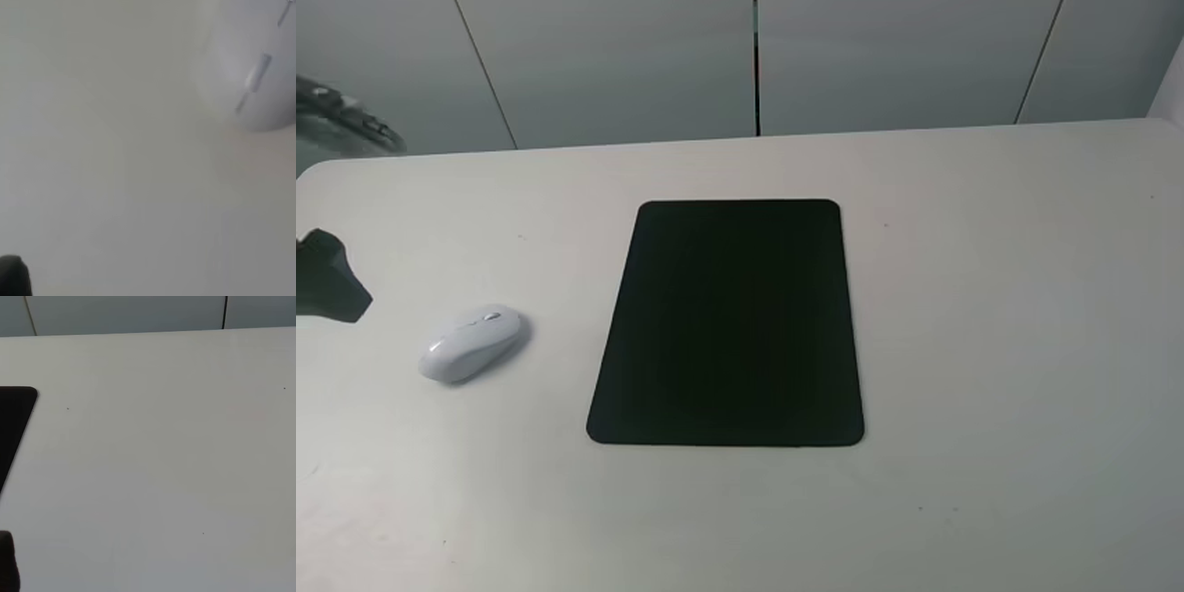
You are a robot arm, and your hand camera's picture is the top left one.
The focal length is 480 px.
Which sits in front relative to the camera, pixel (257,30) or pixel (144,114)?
pixel (257,30)
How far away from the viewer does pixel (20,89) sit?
about 29.1 cm
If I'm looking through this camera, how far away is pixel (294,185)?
about 25.9 cm
